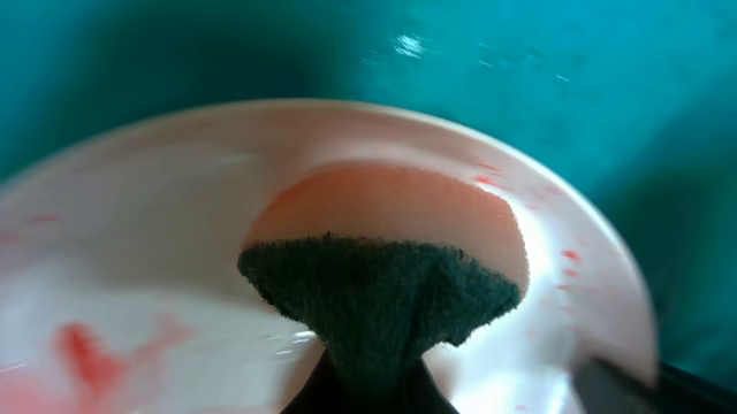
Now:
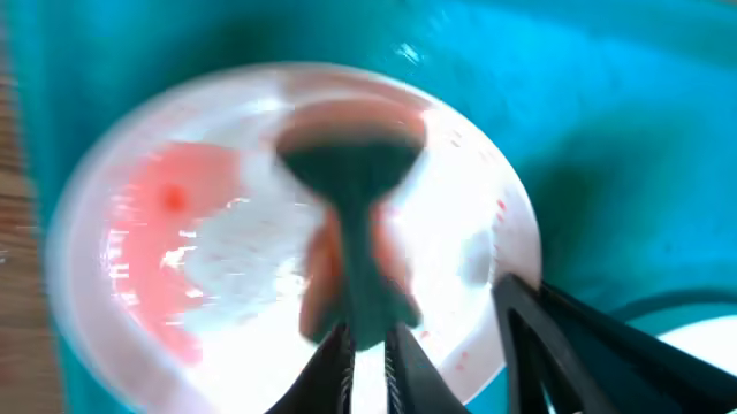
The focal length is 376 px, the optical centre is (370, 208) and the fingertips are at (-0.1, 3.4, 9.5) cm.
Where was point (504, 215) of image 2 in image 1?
[579, 269]
